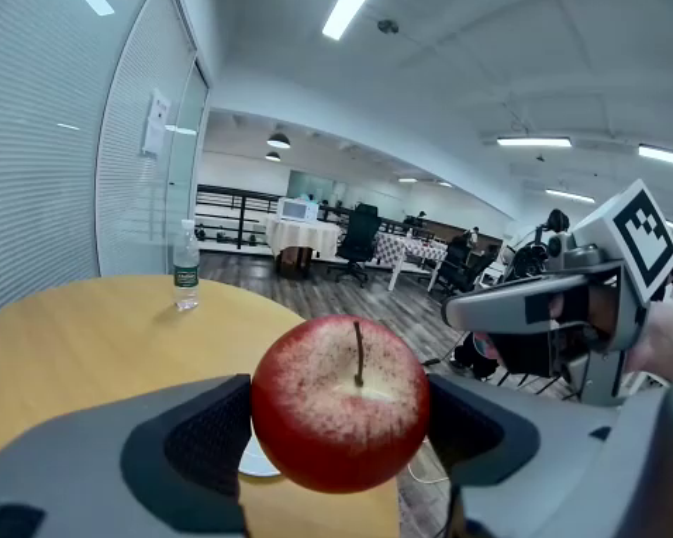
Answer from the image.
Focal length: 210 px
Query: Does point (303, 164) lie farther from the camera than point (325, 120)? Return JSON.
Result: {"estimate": true}
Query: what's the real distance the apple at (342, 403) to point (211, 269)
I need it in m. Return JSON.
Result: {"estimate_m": 2.9}
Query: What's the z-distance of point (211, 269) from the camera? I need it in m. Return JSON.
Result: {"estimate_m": 2.5}
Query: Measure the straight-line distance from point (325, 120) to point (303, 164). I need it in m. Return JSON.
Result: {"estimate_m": 1.5}
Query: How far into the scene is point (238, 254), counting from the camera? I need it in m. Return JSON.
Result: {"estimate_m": 3.2}
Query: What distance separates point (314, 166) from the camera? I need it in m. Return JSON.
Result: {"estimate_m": 4.4}
